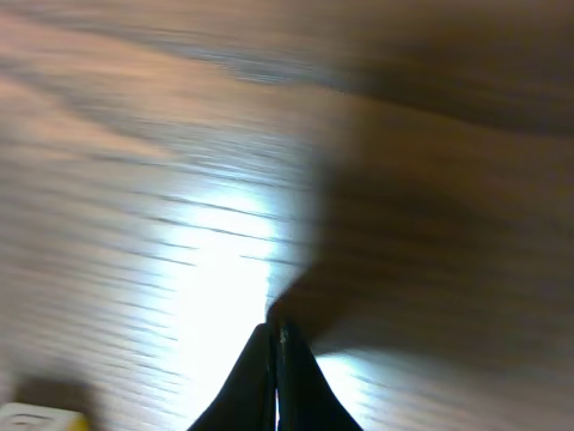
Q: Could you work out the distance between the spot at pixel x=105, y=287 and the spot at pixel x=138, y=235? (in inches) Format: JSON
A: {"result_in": 0.8}
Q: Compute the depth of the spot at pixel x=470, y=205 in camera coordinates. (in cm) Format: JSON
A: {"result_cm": 7.8}
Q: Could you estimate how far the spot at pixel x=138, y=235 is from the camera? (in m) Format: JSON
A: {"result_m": 0.097}
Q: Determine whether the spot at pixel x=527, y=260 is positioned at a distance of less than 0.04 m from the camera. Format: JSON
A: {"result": false}
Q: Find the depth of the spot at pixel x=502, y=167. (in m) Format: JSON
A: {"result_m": 0.075}
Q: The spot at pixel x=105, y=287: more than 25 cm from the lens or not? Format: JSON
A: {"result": false}
